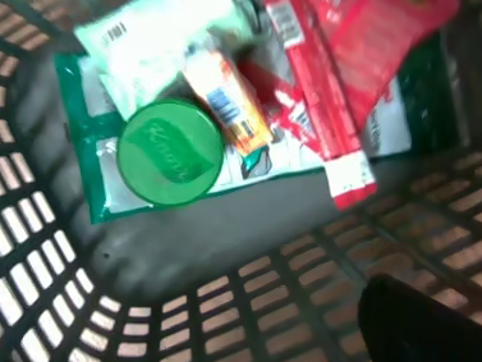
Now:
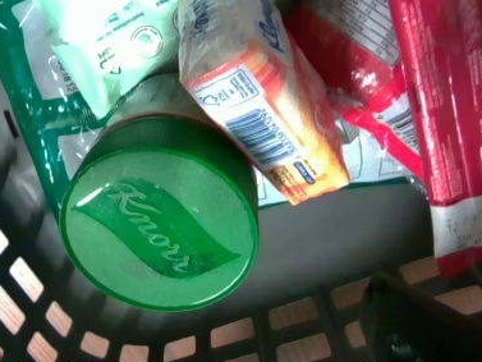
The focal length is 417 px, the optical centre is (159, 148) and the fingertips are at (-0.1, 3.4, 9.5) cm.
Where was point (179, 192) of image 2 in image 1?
[182, 126]
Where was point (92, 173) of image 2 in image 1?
[136, 119]
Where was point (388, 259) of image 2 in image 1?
[314, 227]
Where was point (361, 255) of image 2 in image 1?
[294, 226]
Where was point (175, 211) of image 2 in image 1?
[179, 138]
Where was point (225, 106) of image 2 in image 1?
[204, 82]
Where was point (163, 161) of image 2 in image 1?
[174, 109]
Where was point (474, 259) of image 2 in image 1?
[355, 198]
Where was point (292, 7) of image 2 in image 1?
[239, 60]
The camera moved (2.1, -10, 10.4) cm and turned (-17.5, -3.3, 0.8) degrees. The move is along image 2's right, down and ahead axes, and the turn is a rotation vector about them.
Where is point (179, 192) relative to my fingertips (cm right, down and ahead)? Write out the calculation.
In image 1: (182, 126)
Lens distortion: small
With the camera's turn undone = (182, 126) rotated by (17.5, 3.3, -0.8) degrees = (207, -9)
Parallax in y = -9 − 192 = -201 px
Pixels from centre = -9 − 148 = -157 px
Depth = (focal length × move down − pixels from centre × move ahead) ÷ parallax = (417 × (-10) − (-157) × 10.4) ÷ (-201) = (-4170 − (-1632.8)) ÷ (-201) = -2537.2 ÷ (-201) = 12.6 cm
Right of the camera = (x − centre x) × depth ÷ focal length = (179 − 159) × 12.6 ÷ 417 = 0.6 cm
Down from the camera = (y − centre y) × depth ÷ focal length = (192 − 148) × 12.6 ÷ 417 = 1.3 cm
Offset = (right, down, depth) − fingertips = (0.6, 1.3, 12.6) − (-0.1, 3.4, 9.5) = (0.7, -2.1, 3.1) cm
Would closing now pinch that exact spot? no
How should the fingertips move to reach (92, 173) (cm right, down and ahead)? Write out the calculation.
In image 1: (136, 119)
Lens distortion: small
With the camera's turn undone = (136, 119) rotated by (17.5, 3.3, -0.8) degrees = (158, -16)
Parallax in y = -16 − 173 = -189 px
Pixels from centre = -16 − 148 = -164 px
Depth = (focal length × move down − pixels from centre × move ahead) ÷ parallax = (417 × (-10) − (-164) × 10.4) ÷ (-189) = (-4170 − (-1705.6)) ÷ (-189) = -2464.4 ÷ (-189) = 13.0 cm
Right of the camera = (x − centre x) × depth ÷ focal length = (92 − 159) × 13.0 ÷ 417 = -2.1 cm
Down from the camera = (y − centre y) × depth ÷ focal length = (173 − 148) × 13.0 ÷ 417 = 0.8 cm
Offset = (right, down, depth) − fingertips = (-2.1, 0.8, 13.0) − (-0.1, 3.4, 9.5) = (-2.0, -2.6, 3.5) cm
Would closing now pinch that exact spot? no
